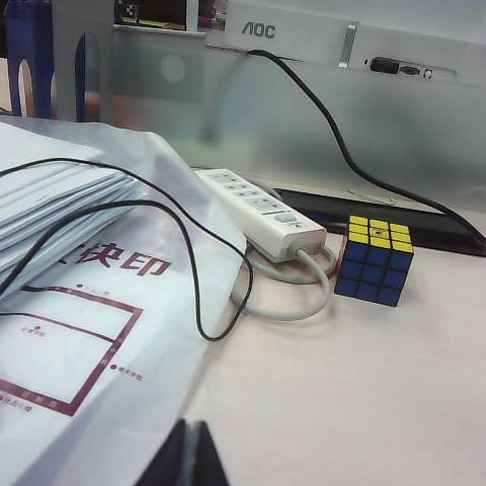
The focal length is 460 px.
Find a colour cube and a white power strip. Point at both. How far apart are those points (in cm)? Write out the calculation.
Colour cube: at (375, 258), depth ≈ 40.5 cm
White power strip: at (280, 232), depth ≈ 43.2 cm
Difference in the image plane ≈ 8.4 cm
Depth difference = 43.2 − 40.5 = 2.7 cm
Total distance = √(difference in the image plane² + depth difference²) = √(8.4² + 2.7²) = 8.8 cm
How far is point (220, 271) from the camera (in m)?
0.385
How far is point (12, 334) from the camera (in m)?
0.291
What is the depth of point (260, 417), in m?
0.295
